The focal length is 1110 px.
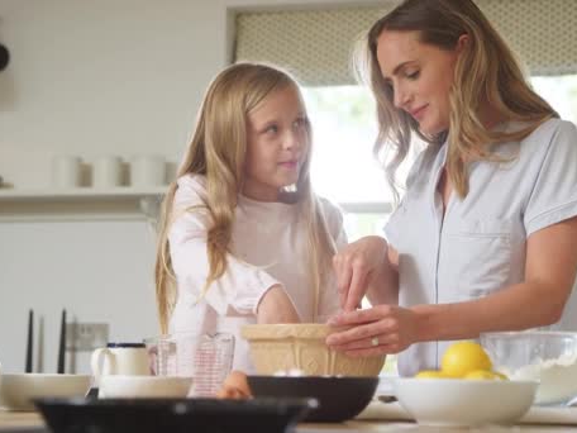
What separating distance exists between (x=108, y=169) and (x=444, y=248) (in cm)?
224

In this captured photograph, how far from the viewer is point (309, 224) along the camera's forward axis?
2.28m

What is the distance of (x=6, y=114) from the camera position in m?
4.22

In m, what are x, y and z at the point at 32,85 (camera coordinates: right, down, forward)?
(-0.96, -0.49, 4.20)

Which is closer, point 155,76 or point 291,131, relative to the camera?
point 291,131

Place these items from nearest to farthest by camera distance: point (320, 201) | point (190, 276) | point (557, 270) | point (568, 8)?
point (557, 270), point (190, 276), point (320, 201), point (568, 8)

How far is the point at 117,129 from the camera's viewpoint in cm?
408

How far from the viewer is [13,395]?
1.57 m

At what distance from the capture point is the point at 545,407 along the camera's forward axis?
1428 millimetres

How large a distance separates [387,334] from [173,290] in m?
0.87

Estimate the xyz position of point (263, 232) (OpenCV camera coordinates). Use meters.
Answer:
(-0.05, 0.03, 2.24)

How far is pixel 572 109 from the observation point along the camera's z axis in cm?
383

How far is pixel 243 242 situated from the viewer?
221cm

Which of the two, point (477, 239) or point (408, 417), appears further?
point (477, 239)

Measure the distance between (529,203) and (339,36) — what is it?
2216 mm

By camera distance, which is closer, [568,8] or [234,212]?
[234,212]

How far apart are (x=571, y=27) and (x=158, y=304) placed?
2.02 m

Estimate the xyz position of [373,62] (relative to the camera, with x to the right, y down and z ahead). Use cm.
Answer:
(16, -29, 210)

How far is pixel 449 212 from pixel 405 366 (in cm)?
29

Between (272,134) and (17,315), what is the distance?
218 cm

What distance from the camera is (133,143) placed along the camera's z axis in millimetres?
4047

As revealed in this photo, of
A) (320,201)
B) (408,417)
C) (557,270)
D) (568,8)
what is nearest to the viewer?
(408,417)

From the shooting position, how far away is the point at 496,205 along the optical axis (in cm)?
183
